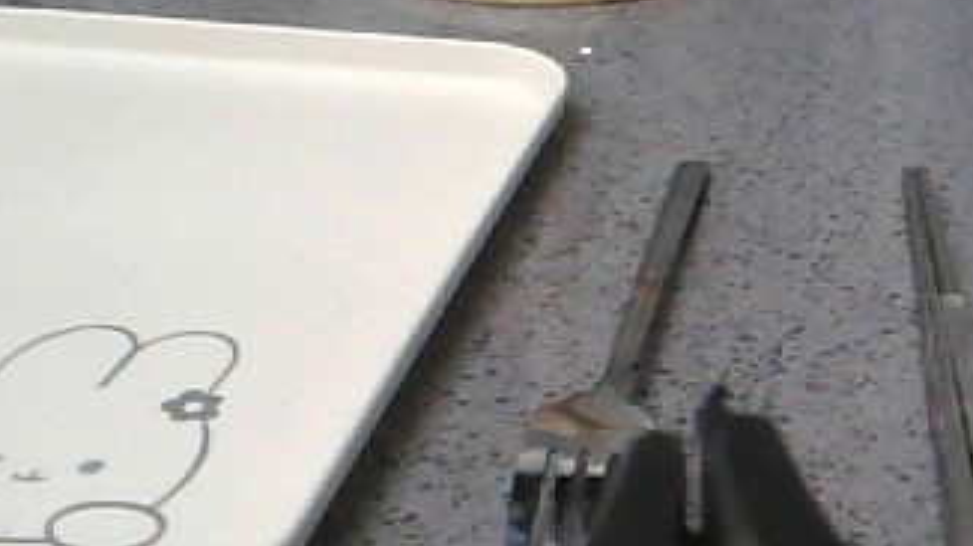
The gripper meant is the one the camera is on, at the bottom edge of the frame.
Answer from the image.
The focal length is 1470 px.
gripper has to go right for the fork? no
Given the gripper's current pointing direction, how far ahead of the fingertips is the fork? Give it in centimetres. 12.8 cm
